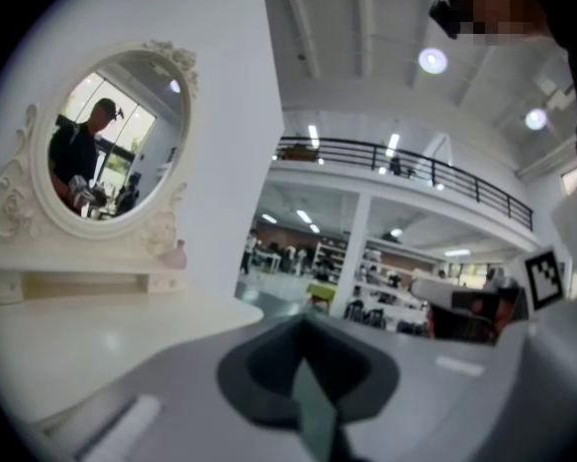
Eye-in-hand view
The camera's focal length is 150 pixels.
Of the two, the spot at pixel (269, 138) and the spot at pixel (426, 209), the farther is the spot at pixel (426, 209).
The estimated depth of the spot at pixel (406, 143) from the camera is 401 centimeters.
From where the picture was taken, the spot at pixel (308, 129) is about 514 centimeters away.
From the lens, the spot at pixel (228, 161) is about 76 centimeters away.
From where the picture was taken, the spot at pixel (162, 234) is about 48 centimeters away.
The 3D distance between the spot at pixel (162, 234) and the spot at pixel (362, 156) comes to 368 centimeters.
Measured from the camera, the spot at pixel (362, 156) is 296 centimeters away.
